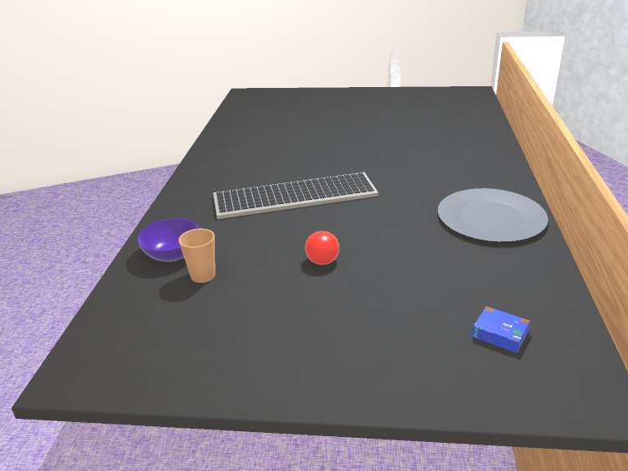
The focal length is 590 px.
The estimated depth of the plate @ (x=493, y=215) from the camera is 1.48 m.
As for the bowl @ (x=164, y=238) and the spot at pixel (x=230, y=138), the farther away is the spot at pixel (x=230, y=138).
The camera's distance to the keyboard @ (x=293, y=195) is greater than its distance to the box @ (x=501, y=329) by 0.50 m.
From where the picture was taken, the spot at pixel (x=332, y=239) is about 1.30 m away.
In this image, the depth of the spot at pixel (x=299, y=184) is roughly 1.64 m.
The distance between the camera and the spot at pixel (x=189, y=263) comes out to 1.26 m.
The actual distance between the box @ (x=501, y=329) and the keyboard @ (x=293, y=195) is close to 0.70 m.
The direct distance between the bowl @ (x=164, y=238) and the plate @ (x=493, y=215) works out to 0.81 m.
